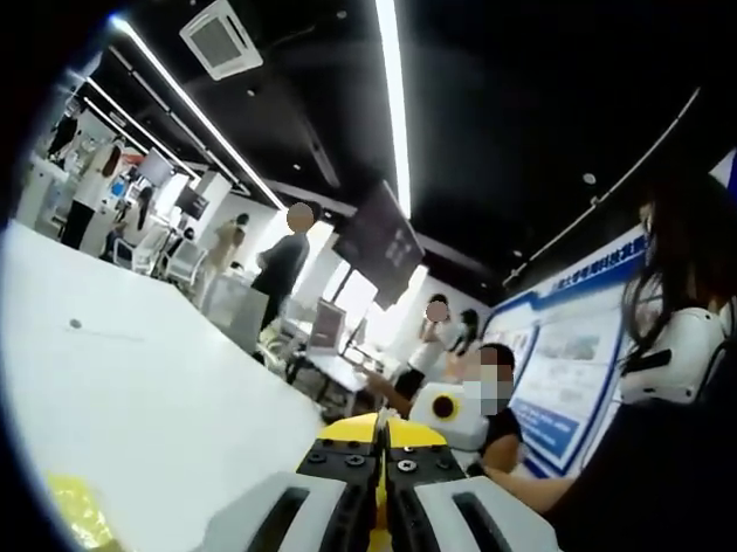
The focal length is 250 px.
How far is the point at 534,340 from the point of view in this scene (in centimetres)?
216.1

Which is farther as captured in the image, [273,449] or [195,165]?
[195,165]

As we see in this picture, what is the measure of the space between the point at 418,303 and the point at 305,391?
132.05 inches

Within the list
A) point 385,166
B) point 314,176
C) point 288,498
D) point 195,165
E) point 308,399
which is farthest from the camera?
point 195,165

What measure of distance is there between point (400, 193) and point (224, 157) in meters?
4.32

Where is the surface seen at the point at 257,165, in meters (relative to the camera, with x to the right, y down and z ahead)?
(-2.195, -2.225, 4.225)

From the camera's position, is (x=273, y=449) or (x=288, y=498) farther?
(x=273, y=449)

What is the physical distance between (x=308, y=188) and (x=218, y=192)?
9.116ft

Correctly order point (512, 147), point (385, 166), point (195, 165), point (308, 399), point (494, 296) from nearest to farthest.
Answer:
1. point (308, 399)
2. point (512, 147)
3. point (385, 166)
4. point (494, 296)
5. point (195, 165)

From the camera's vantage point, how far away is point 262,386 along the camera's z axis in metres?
0.68

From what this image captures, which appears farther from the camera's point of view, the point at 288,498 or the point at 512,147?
the point at 512,147

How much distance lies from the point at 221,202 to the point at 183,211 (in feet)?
10.81

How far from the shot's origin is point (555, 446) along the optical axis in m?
0.92

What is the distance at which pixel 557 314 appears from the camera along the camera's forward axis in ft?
6.31

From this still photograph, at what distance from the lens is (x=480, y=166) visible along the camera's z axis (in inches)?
85.33

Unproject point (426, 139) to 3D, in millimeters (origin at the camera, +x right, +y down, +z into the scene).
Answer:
(555, -1388, 2184)

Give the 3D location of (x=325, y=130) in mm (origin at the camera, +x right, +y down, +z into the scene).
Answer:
(-553, -1834, 2695)

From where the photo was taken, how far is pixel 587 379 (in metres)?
1.01

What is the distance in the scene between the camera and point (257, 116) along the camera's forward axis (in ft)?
8.98

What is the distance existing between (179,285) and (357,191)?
3.03m

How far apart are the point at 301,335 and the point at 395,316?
2875 millimetres

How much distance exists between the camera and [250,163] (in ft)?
13.68

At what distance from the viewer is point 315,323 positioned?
95.8cm
